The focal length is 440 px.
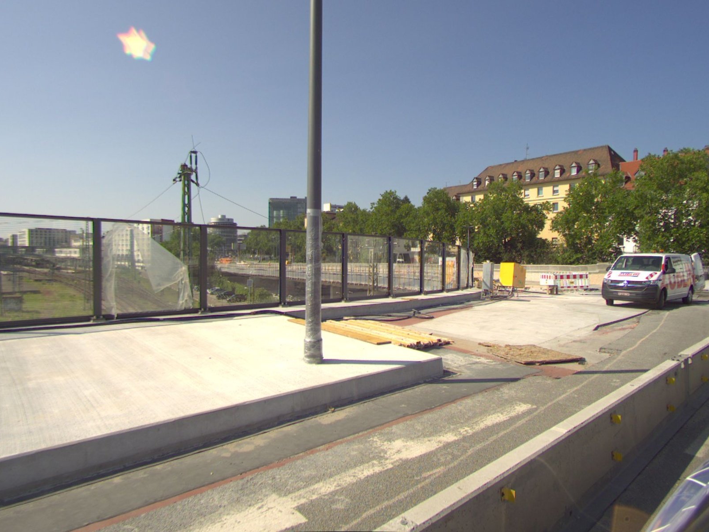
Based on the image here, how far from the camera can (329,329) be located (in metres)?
7.71

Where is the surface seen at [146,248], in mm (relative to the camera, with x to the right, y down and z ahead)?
(-4077, -338, 8561)

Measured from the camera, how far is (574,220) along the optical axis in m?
71.9

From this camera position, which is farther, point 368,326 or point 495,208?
point 495,208

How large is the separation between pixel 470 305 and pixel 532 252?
64453 mm

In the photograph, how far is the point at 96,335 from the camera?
22.0ft

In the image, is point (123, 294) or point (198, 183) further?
point (198, 183)

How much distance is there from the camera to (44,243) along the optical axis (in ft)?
24.4

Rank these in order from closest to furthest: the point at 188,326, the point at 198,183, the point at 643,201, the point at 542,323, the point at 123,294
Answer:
the point at 188,326, the point at 123,294, the point at 542,323, the point at 198,183, the point at 643,201

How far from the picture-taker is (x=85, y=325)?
291 inches

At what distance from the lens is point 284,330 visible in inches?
299

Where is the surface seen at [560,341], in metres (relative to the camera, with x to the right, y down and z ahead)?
(4.09, 1.44, 8.83)

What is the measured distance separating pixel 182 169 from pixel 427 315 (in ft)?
46.9

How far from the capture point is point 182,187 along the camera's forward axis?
20.1 metres

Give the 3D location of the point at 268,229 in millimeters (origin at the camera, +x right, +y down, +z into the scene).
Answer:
(-2039, -828, 10379)

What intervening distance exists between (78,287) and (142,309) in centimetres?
118

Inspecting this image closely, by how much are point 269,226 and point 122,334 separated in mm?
4339

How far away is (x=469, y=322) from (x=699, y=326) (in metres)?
5.23

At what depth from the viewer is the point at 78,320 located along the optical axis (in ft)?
25.5

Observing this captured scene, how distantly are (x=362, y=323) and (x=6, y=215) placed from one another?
6.55 meters

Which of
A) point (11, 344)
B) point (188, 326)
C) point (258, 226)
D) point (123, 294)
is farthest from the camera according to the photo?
point (258, 226)

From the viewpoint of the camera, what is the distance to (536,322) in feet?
36.4

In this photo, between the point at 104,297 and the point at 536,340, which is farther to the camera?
the point at 536,340
